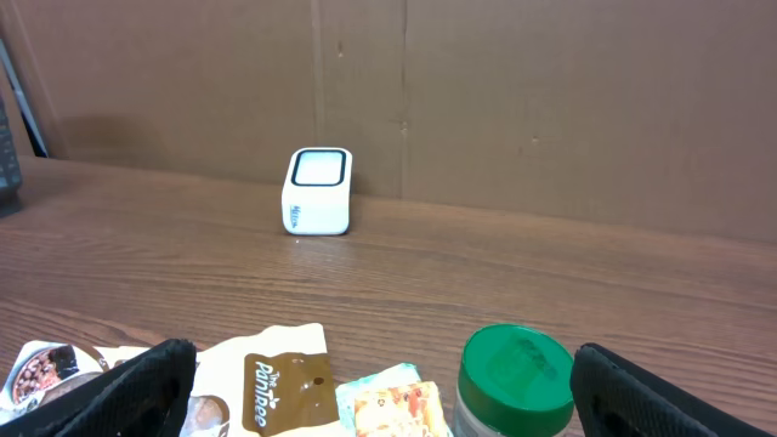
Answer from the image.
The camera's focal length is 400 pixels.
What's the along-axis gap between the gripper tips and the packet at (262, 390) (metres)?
approx. 0.129 metres

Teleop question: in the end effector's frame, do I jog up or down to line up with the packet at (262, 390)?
down

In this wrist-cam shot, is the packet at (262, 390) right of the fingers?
no

